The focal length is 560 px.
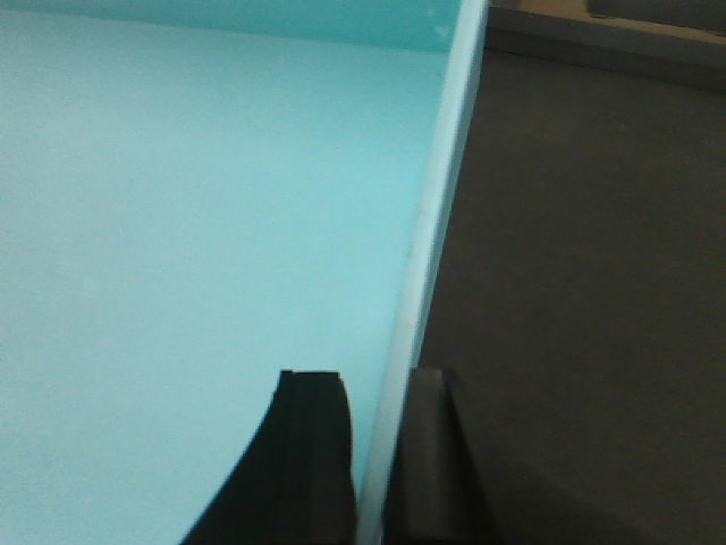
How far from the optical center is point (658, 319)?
1.889ft

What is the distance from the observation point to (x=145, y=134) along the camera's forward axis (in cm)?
21.9

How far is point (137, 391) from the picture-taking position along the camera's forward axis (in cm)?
19.8

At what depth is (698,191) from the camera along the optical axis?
2.325 ft

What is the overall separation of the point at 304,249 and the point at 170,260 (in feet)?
0.165

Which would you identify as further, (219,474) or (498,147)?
(498,147)

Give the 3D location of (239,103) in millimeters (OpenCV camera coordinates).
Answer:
(-46, -57, 216)

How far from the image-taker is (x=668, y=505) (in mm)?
449

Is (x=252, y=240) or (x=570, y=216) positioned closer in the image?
(x=252, y=240)

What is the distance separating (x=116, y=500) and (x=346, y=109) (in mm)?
157

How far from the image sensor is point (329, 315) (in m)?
0.195

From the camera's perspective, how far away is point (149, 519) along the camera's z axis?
182 millimetres

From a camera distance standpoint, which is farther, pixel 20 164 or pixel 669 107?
pixel 669 107

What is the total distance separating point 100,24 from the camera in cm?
23.8

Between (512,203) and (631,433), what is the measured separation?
0.322 metres

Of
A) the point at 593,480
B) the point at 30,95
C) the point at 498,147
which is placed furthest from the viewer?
the point at 498,147

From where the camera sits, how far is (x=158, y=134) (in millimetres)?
218

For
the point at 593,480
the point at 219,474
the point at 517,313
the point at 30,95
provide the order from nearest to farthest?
the point at 219,474, the point at 30,95, the point at 593,480, the point at 517,313

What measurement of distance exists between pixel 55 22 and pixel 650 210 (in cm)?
66.5

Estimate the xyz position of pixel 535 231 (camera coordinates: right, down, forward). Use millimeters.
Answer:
(213, -26, 682)

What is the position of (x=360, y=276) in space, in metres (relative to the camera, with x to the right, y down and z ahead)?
(0.000, 0.008, 0.199)

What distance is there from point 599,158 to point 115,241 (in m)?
0.700

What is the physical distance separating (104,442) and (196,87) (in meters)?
0.134
